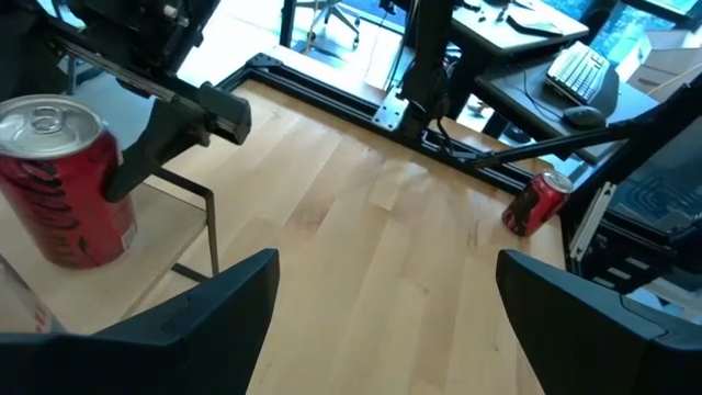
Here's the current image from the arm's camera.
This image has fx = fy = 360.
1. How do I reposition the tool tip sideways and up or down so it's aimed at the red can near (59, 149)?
Translate 181 mm left and 14 mm up.
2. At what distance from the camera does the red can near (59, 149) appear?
It's about 203 mm away.
